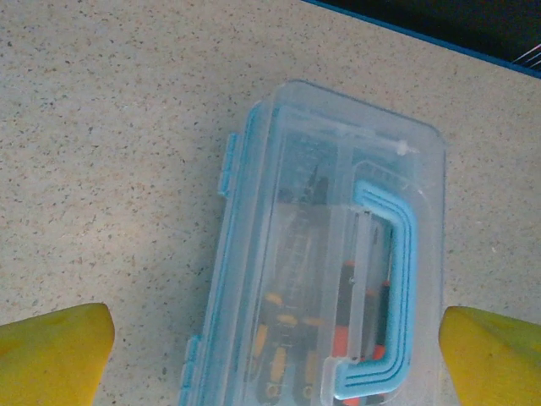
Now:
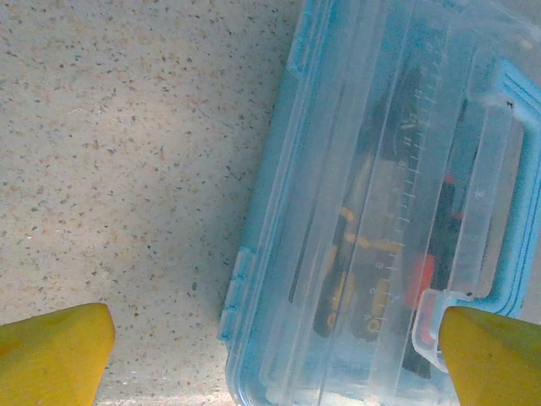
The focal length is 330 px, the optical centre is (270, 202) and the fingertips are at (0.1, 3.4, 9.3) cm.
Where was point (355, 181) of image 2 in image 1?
[280, 272]
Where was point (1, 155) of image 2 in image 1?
[6, 277]
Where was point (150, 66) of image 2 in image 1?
[122, 195]
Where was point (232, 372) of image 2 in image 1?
out of view
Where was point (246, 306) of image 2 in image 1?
[195, 384]
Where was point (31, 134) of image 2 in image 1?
[30, 259]
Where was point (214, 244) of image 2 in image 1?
[179, 332]
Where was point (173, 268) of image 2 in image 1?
[145, 356]
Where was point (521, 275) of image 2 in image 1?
[404, 339]
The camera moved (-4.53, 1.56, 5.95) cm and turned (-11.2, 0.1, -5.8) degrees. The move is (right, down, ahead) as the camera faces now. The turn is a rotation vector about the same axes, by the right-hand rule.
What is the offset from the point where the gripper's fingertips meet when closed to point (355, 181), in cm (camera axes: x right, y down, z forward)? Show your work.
Match in image 1: (280, 272)
Lens distortion: small
Without the rotation = (280, 272) rotated by (11.2, -0.1, 5.8) degrees = (275, 207)
Parallax in x = 275 - 355 = -80 px
Pixels from centre = 275 - 270 = 5 px
Depth = (focal length * move right - pixels from centre * move ahead) / parallax = (330 * (-4.53) - 5 * 5.95) / (-80) = (-1494.9 - 29.75) / (-80) = -1524.65 / (-80) = 19.1 cm
Right of the camera = (x - centre x) * depth / focal length = (355 - 270) * 19.1 / 330 = 4.9 cm
Down from the camera = (y - centre y) * depth / focal length = (181 - 202) * 19.1 / 330 = -1.2 cm
Offset = (right, down, depth) - fingertips = (4.9, -1.2, 19.1) - (0.1, 3.4, 9.3) = (4.8, -4.6, 9.8) cm
Would closing now pinch that exact spot? no
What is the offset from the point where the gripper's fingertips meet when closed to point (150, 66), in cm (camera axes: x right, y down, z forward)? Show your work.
Match in image 1: (122, 195)
Lens distortion: small
Without the rotation = (122, 195) rotated by (11.2, -0.1, 5.8) degrees = (122, 114)
Parallax in y = 114 - 66 = 48 px
Pixels from centre = 114 - 202 = -88 px
Depth = (focal length * move down - pixels from centre * move ahead) / parallax = (330 * 1.56 - (-88) * 5.95) / 48 = (514.8 - (-523.6)) / 48 = 1038.4 / 48 = 21.6 cm
Right of the camera = (x - centre x) * depth / focal length = (150 - 270) * 21.6 / 330 = -7.9 cm
Down from the camera = (y - centre y) * depth / focal length = (66 - 202) * 21.6 / 330 = -8.9 cm
Offset = (right, down, depth) - fingertips = (-7.9, -8.9, 21.6) - (0.1, 3.4, 9.3) = (-8.0, -12.3, 12.3) cm
Would closing now pinch that exact spot? no
